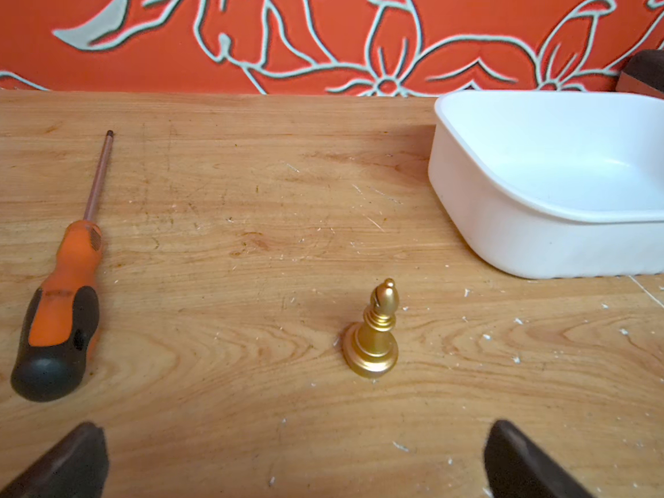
- Moving forward 6.5 inches along where it's aimed, does the hand stay short of the orange-handled screwdriver at (59, 336)?
= No.
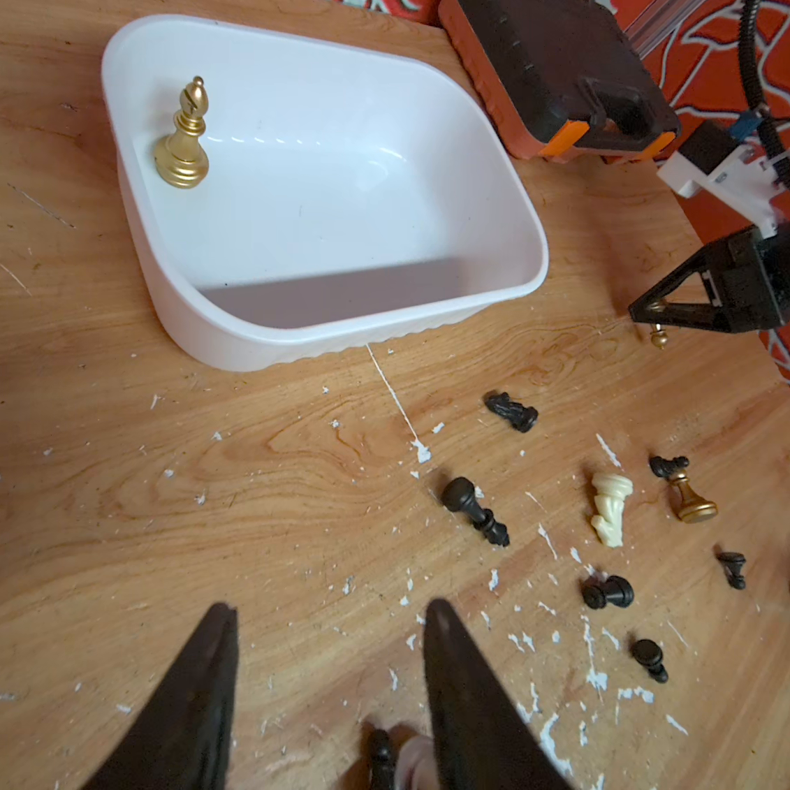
- Moving forward 10 inches along where it's aimed, does the hand stay short of the small black pawn at (649, 654)?
= No.
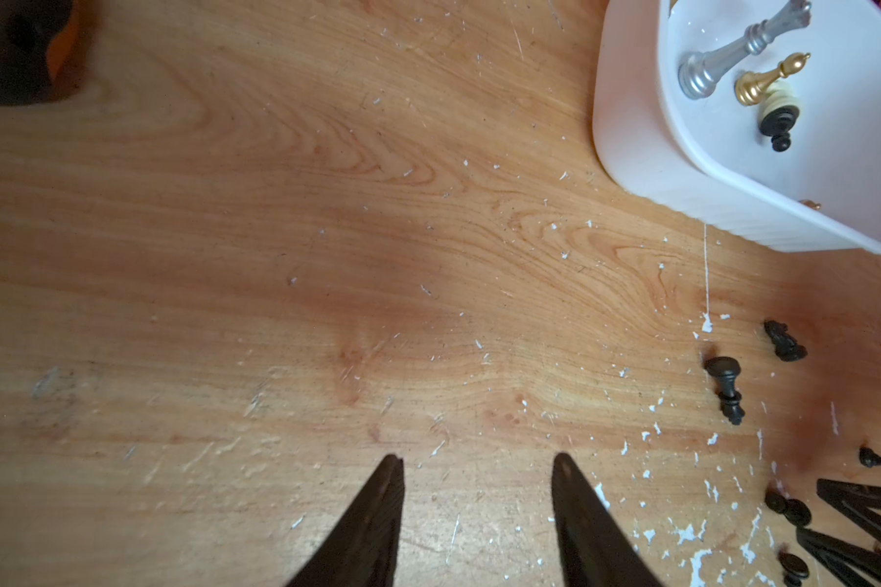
- Moving forward 20 inches along where it's aimed, does the hand stay short of the gold pawn at (752, 84)?
= No.
